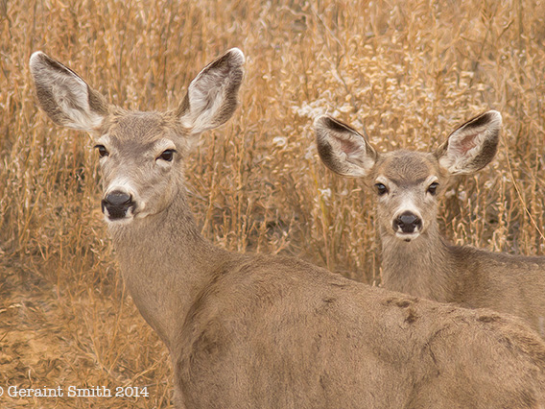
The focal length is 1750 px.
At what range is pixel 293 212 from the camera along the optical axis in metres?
14.6

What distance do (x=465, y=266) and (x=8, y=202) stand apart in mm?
4207

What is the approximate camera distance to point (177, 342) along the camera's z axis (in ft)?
28.2

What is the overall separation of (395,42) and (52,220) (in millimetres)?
3152

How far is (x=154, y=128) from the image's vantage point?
9.73m

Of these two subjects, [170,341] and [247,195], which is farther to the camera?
[247,195]

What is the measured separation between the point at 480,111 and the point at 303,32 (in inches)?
285

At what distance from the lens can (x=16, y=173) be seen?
13.7 meters

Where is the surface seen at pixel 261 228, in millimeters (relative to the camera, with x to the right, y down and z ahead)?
(-84, 186, 13328)

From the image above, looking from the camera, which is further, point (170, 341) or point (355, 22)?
point (355, 22)

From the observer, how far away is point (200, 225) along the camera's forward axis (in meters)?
14.4

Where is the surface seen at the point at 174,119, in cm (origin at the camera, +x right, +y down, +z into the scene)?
(-57, -49, 1010)

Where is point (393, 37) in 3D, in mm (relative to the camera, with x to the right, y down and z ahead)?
(988, -1355, 14274)

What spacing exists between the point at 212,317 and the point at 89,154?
549cm

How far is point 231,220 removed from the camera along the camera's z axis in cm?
1431

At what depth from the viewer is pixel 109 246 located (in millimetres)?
12874

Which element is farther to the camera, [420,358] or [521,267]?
[521,267]

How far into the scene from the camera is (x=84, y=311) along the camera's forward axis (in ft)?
39.2

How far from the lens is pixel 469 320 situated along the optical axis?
7.46 metres

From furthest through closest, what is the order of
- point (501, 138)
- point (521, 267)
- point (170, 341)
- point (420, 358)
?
point (501, 138)
point (521, 267)
point (170, 341)
point (420, 358)

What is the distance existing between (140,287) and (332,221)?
15.3 ft

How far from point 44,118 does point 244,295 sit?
668cm

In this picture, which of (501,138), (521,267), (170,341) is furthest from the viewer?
(501,138)
